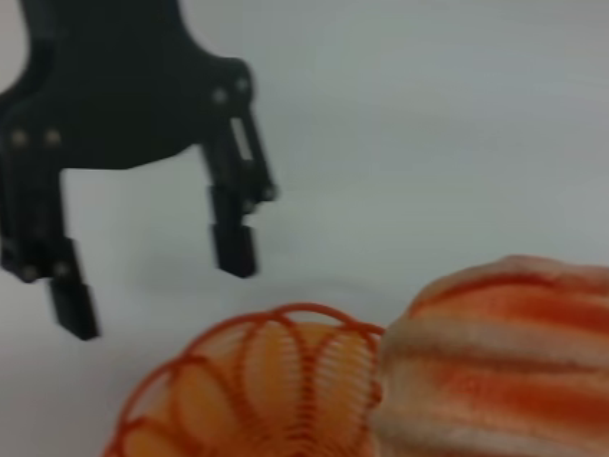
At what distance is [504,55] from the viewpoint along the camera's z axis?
502mm

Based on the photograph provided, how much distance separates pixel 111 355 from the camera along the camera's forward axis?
0.347 meters

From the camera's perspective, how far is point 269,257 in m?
0.389

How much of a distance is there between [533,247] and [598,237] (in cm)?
3.7

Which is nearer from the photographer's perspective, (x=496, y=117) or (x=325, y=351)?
(x=325, y=351)

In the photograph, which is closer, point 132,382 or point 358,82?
point 132,382

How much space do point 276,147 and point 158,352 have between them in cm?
12.7

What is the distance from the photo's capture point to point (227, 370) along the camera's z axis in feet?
1.053

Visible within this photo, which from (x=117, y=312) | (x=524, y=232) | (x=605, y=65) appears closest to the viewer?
(x=117, y=312)

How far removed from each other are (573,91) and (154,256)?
262 mm

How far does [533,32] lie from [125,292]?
0.297 metres

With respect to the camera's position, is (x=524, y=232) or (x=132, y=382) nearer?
(x=132, y=382)

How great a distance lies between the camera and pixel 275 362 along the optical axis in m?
0.328

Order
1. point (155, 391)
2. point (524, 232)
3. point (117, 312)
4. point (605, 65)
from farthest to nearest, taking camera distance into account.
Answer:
point (605, 65), point (524, 232), point (117, 312), point (155, 391)

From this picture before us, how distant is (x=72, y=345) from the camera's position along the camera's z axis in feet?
1.138

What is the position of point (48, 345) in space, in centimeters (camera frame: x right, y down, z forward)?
(-10.1, 4.6, 34.5)

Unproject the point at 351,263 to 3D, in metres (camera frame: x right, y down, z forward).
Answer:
(0.021, 0.016, 0.396)

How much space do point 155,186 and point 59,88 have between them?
0.182m

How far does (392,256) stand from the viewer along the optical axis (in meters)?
0.403

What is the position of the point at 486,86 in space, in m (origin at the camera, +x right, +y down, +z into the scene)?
(0.100, -0.078, 0.484)

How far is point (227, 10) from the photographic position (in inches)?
18.94

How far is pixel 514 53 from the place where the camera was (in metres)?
0.505

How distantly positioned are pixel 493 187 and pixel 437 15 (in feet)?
0.422
